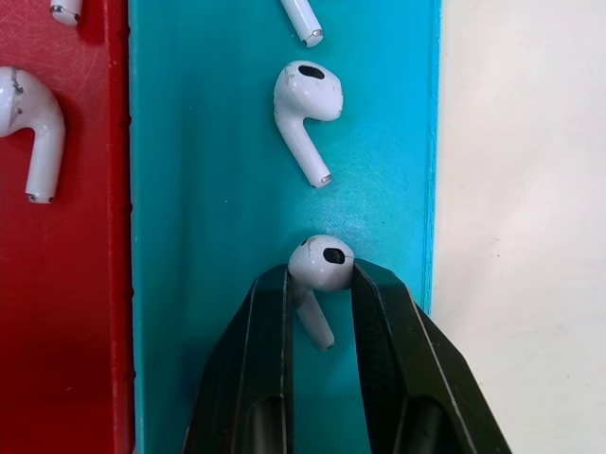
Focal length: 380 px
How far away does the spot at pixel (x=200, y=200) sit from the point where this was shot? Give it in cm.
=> 9.8 cm
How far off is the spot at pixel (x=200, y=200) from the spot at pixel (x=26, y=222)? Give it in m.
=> 0.044 m
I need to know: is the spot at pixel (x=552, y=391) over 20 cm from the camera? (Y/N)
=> N
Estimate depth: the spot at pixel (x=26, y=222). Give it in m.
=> 0.093 m
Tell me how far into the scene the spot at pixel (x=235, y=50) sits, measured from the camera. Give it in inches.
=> 3.8 in
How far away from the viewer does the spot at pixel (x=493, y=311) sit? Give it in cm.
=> 11.7 cm
